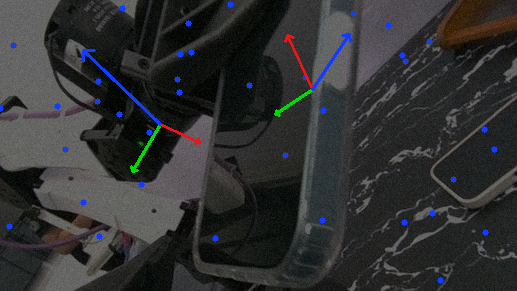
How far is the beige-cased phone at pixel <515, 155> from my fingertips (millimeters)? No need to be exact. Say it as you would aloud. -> two hundred ninety-eight millimetres
